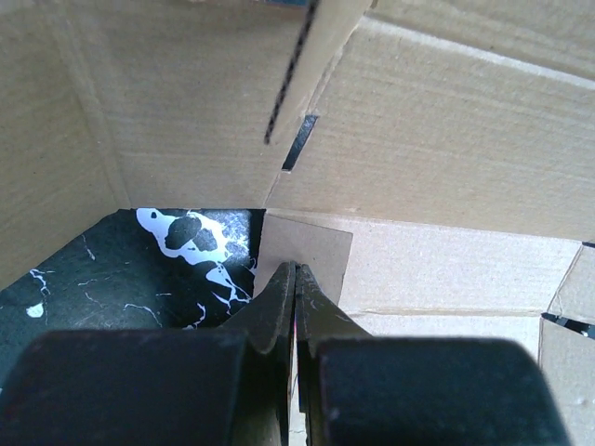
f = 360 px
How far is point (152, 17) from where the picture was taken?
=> approximately 6.3 cm
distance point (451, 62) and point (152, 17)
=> approximately 6.0 cm
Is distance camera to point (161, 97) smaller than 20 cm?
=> yes
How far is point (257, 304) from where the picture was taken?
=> approximately 9.9 cm
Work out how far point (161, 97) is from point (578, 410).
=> approximately 28.7 cm
